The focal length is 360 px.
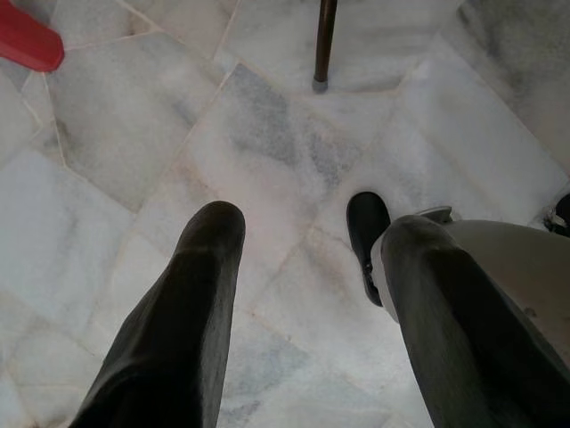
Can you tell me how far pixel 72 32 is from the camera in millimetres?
655

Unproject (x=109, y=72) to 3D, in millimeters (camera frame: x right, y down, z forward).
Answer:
(-319, -254, 654)

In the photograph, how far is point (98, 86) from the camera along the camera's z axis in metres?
0.659

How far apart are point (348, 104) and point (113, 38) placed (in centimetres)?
43.6

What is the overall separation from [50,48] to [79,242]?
349 millimetres

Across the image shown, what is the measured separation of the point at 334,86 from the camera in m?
0.614

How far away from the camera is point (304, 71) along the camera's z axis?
0.616 m

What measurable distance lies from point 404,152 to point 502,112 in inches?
6.69

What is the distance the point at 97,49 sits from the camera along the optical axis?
65.2 cm

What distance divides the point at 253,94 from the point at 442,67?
0.319m

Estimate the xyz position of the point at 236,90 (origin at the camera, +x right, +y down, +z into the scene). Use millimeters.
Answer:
(-87, -213, 631)

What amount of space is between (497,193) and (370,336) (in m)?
0.327

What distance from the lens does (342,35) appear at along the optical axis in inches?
23.81

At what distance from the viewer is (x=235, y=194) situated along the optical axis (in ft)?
2.129

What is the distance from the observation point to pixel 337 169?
2.052 feet

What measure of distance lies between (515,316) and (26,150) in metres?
0.836

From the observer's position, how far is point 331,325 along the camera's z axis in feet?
2.128

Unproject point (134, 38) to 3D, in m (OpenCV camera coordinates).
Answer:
(-0.270, -0.310, 0.642)
